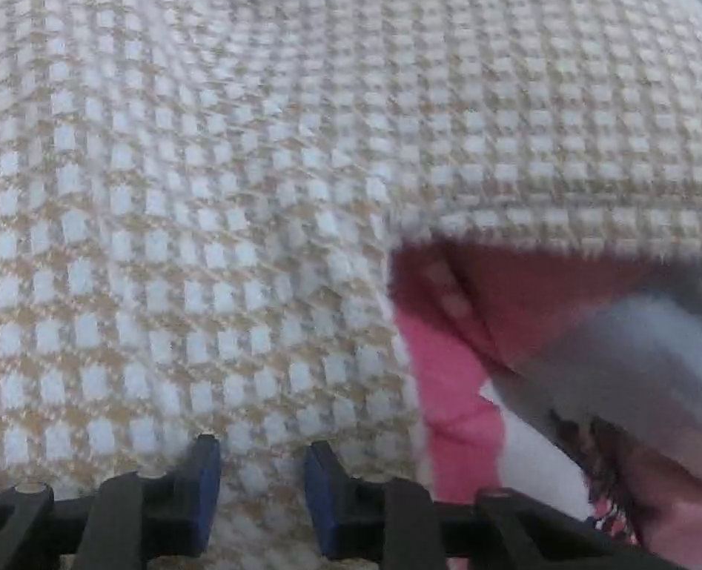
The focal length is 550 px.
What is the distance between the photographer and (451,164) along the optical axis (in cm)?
19.5

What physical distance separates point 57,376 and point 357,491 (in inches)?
3.00

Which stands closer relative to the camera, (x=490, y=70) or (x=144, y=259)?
(x=144, y=259)

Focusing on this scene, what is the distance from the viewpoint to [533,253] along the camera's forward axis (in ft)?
0.716

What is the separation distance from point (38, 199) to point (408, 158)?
0.407ft

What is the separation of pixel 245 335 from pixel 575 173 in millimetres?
131

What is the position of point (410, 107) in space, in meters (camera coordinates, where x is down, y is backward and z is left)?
(-0.067, -0.203, -0.024)

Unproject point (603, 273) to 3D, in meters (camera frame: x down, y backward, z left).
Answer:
(-0.006, -0.207, -0.102)

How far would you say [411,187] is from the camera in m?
0.192

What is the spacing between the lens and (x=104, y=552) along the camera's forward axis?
0.067m

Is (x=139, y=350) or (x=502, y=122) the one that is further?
(x=502, y=122)

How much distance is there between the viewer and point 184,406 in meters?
0.138

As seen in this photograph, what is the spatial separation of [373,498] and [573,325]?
155mm

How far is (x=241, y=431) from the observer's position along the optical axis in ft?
0.473

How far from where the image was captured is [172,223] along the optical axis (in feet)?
0.514

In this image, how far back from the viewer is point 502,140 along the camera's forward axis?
0.196 m

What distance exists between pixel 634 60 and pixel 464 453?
178 mm

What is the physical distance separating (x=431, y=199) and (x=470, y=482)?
11.2 centimetres

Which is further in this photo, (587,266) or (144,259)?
(587,266)

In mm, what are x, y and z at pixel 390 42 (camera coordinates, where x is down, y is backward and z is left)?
(-100, -214, -19)

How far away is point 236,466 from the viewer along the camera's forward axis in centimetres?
13.8

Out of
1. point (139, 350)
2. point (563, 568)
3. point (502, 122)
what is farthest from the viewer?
point (502, 122)

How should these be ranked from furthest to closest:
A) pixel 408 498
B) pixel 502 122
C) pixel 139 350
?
1. pixel 502 122
2. pixel 139 350
3. pixel 408 498
